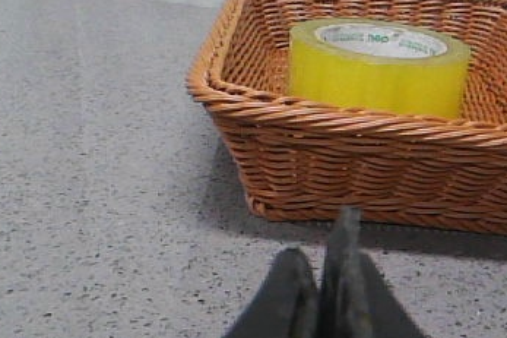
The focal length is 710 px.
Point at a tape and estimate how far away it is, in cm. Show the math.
Pixel: (368, 63)
Opposite edges: (290, 54), (465, 77)
Size in the image = √((465 - 290)² + (77 - 54)²) = 177 px
Physical size ≈ 10.3 cm
Distance = focal length × physical size / size in the image = 710 × 10.3 / 177 = 41.3 cm
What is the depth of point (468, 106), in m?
0.510
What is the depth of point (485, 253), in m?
0.336
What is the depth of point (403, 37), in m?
0.474
